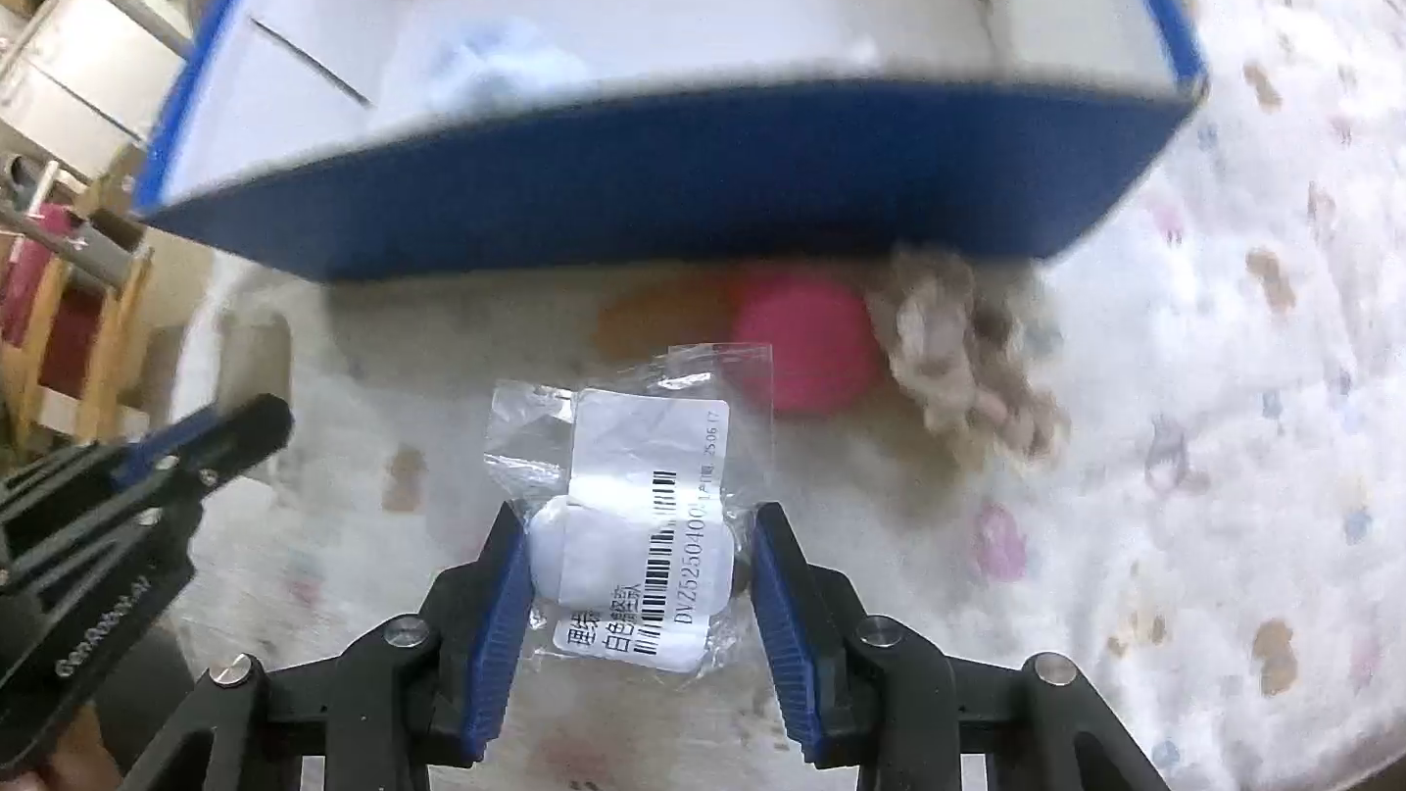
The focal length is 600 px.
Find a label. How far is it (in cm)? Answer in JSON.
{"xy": [651, 547], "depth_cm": 10.4}
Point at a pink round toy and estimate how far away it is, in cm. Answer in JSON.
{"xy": [814, 321], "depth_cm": 16.2}
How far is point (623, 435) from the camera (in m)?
0.11
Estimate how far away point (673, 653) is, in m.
0.10
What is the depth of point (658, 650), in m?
0.10
